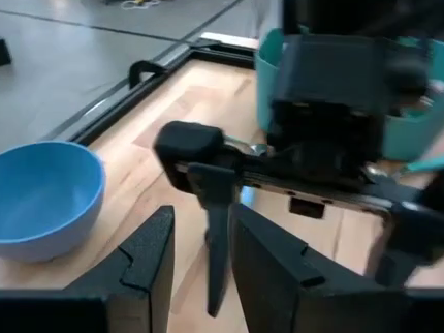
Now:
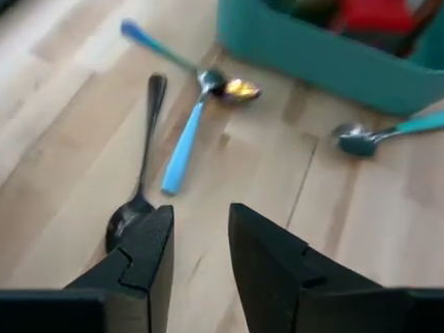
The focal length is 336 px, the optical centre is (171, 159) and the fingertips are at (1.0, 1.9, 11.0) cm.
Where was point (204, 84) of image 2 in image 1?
[257, 151]
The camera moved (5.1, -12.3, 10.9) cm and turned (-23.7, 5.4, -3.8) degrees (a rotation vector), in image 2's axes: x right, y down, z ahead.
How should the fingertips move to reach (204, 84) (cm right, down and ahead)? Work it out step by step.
Same point in image 1: (257, 151)
Lens distortion: small
With the camera's turn undone = (257, 151) rotated by (23.7, -5.4, 3.8) degrees = (236, 9)
Disparity in y = 9 - 84 = -75 px
Pixels from centre = 9 - 159 = -150 px
Depth = (focal length * move down - pixels from centre * move ahead) / disparity = (336 * (-12.3) - (-150) * 10.9) / (-75) = (-4132.8 - (-1635)) / (-75) = -2497.8 / (-75) = 33.3 cm
Right of the camera = (x - centre x) * depth / focal length = (204 - 171) * 33.3 / 336 = 3.3 cm
Down from the camera = (y - centre y) * depth / focal length = (84 - 159) * 33.3 / 336 = -7.4 cm
Offset = (right, down, depth) - fingertips = (3.3, -7.4, 33.3) - (1.0, 1.9, 11.0) = (2.3, -9.3, 22.3) cm
Between the fingers? no
